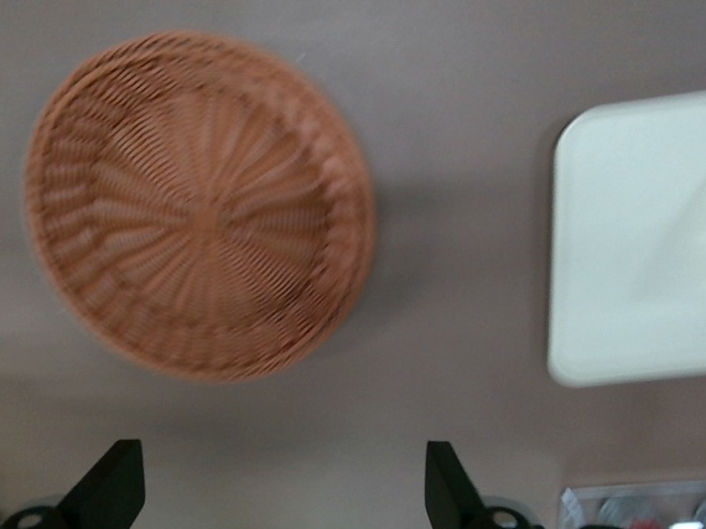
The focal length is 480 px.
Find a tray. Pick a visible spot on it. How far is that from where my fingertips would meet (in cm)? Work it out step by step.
Where the fingertips would meet: pixel (288, 447), depth ~ 16.3 cm
Tray: pixel (637, 238), depth ~ 44.4 cm
Forward = object depth - fingertip depth = 44.4 - 16.3 = 28.1 cm
Right of the fingertips ~ 30.4 cm
Down from the fingertips ~ -10.4 cm
Straight-line distance = sqrt(forward**2 + right**2 + down**2) = sqrt(28.1**2 + 30.4**2 + (-10.4)**2) = 42.7 cm
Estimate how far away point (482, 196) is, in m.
0.436
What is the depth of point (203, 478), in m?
0.568
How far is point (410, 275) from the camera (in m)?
0.466
